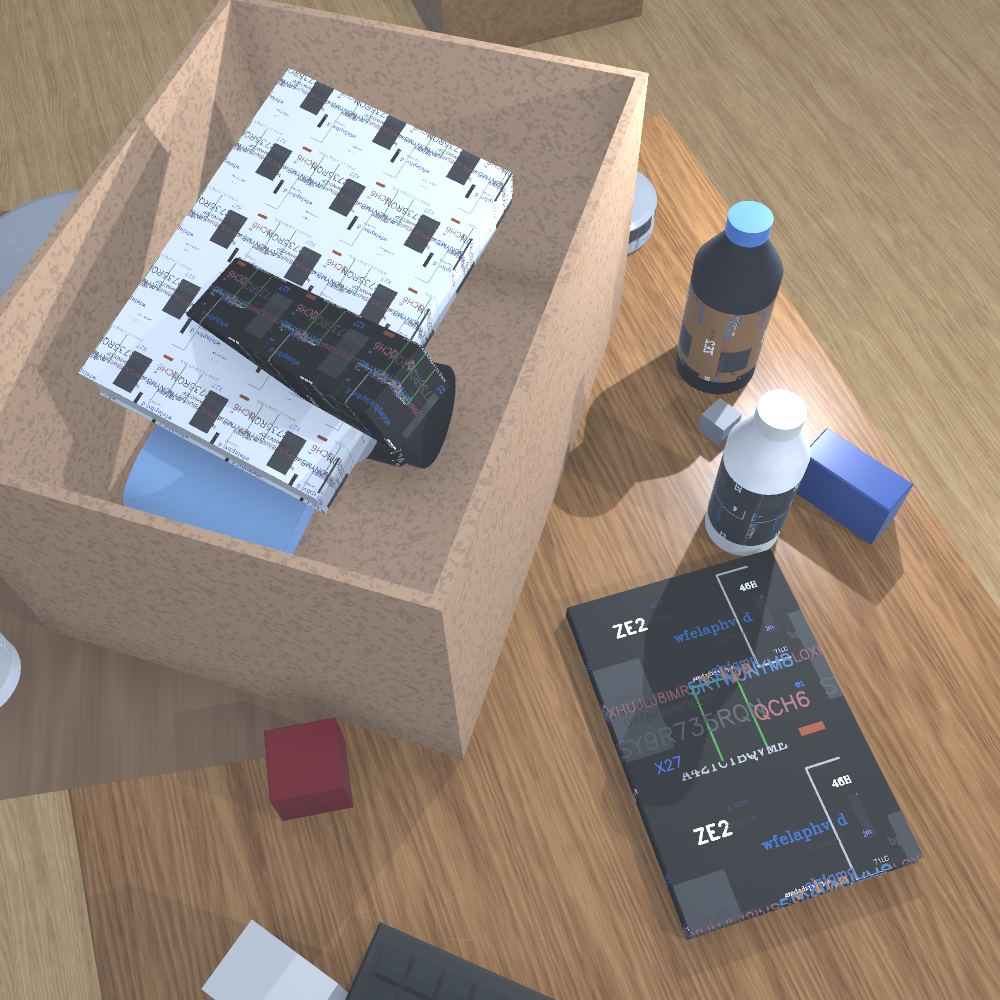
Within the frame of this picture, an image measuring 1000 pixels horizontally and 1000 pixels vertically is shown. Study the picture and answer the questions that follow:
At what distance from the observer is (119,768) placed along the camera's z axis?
2.266ft

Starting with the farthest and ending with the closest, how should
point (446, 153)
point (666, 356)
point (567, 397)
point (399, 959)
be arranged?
point (666, 356)
point (567, 397)
point (446, 153)
point (399, 959)

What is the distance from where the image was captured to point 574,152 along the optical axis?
2.500ft

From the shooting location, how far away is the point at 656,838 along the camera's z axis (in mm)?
651

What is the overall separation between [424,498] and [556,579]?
0.376 ft

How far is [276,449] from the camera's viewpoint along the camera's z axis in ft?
1.99

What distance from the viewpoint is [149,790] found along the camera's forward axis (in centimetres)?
68.3

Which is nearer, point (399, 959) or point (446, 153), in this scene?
point (399, 959)

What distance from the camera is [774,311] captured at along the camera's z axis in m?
0.88

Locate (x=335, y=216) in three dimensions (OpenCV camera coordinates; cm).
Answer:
(-9.8, -16.9, 64.6)

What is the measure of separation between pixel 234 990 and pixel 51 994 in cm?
74.2

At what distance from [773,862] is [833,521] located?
0.25 m

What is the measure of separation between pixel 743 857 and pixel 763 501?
0.22 m

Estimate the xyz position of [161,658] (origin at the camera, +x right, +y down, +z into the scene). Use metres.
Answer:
(-0.223, 0.105, 0.714)

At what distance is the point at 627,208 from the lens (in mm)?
769

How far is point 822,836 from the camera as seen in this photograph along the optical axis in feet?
2.13

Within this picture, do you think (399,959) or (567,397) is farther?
(567,397)
